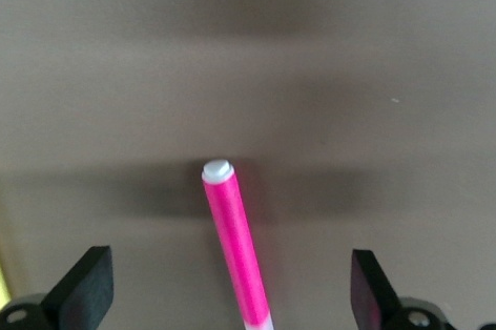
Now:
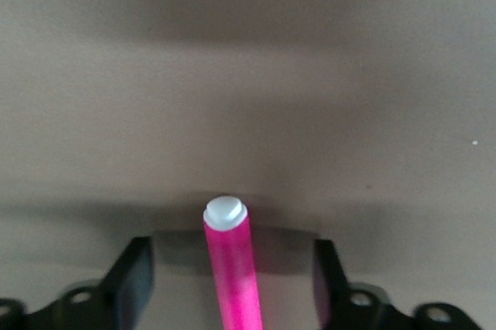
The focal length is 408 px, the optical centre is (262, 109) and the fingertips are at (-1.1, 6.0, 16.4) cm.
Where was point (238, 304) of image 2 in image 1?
[236, 243]
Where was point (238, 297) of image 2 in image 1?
[236, 238]
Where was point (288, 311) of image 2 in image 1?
[278, 246]
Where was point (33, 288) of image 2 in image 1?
[70, 239]
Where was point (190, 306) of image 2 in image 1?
[198, 247]
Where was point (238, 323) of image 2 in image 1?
[237, 259]
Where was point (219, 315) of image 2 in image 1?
[222, 254]
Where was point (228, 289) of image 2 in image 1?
[227, 231]
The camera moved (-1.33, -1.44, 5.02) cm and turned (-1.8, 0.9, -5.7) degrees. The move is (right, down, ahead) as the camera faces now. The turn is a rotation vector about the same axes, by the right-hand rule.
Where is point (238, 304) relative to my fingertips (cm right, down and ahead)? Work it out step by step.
In image 1: (236, 243)
Lens distortion: small
Corrected for the turn = (236, 243) rotated by (1.8, -0.9, 5.7) degrees = (217, 226)
Shift in y = 226 - 304 = -78 px
Pixels from centre = 226 - 109 = 117 px
Depth = (focal length * move down - pixels from centre * move ahead) / shift = (408 * (-1.44) - 117 * 5.02) / (-78) = (-587.52 - 587.34) / (-78) = -1174.86 / (-78) = 15.1 cm
Right of the camera = (x - centre x) * depth / focal length = (238 - 262) * 15.1 / 408 = -0.9 cm
Down from the camera = (y - centre y) * depth / focal length = (304 - 109) * 15.1 / 408 = 7.2 cm
From the fingertips = (right, down, depth) - fingertips = (-0.9, 7.2, 15.1) - (-1.1, 6.0, 16.4) = (0.2, 1.2, -1.3) cm
Would the fingertips close on that exact spot? maybe
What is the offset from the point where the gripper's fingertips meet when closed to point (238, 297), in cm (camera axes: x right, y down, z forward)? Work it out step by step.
In image 1: (236, 238)
Lens distortion: small
Corrected for the turn = (236, 238) rotated by (1.8, -0.9, 5.7) degrees = (218, 221)
Shift in y = 221 - 297 = -76 px
Pixels from centre = 221 - 109 = 112 px
Depth = (focal length * move down - pixels from centre * move ahead) / shift = (408 * (-1.44) - 112 * 5.02) / (-76) = (-587.52 - 562.24) / (-76) = -1149.76 / (-76) = 15.1 cm
Right of the camera = (x - centre x) * depth / focal length = (238 - 262) * 15.1 / 408 = -0.9 cm
Down from the camera = (y - centre y) * depth / focal length = (297 - 109) * 15.1 / 408 = 7.0 cm
From the fingertips = (right, down, depth) - fingertips = (-0.9, 7.0, 15.1) - (-1.1, 6.0, 16.4) = (0.2, 1.0, -1.3) cm
Would the fingertips close on that exact spot? yes
